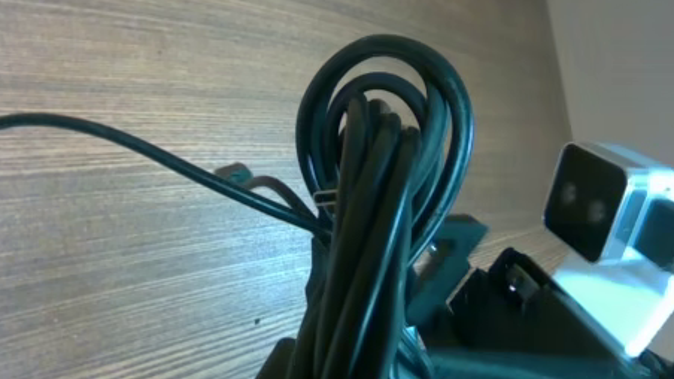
The z-distance from the camera to the spot at (x=519, y=146) is seventy-four centimetres.
The depth of the spot at (x=27, y=118) is twenty-nine centimetres.
Along the camera's viewing axis, the spot at (x=385, y=348) is seven centimetres out.
